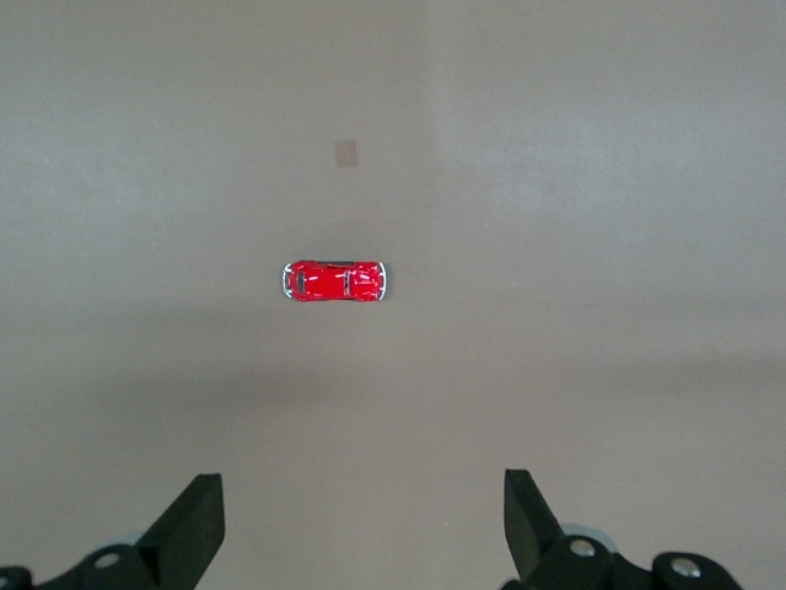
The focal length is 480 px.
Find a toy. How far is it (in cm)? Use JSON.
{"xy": [334, 280], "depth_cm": 53.2}
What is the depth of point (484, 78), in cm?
52.4
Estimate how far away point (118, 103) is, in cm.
52.7
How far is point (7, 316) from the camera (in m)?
0.563
